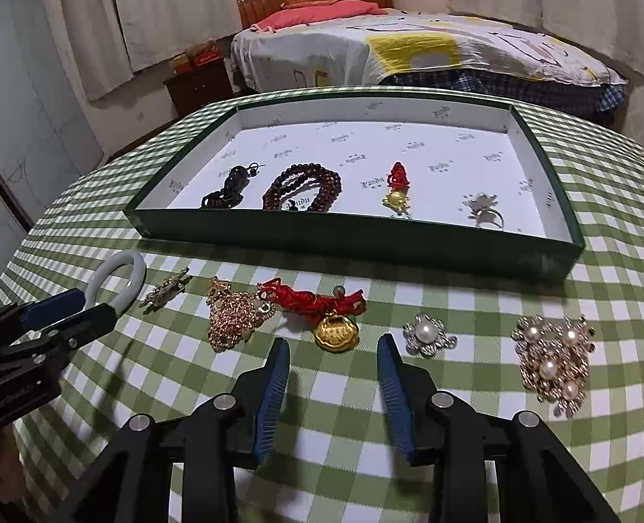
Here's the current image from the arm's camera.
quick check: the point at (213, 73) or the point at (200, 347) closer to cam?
The point at (200, 347).
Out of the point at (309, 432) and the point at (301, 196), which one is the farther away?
The point at (301, 196).
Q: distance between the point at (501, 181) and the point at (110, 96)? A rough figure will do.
273 centimetres.
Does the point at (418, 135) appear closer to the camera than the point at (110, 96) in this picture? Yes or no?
Yes.
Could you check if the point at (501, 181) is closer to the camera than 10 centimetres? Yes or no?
No.
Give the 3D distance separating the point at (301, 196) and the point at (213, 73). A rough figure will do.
211 centimetres.
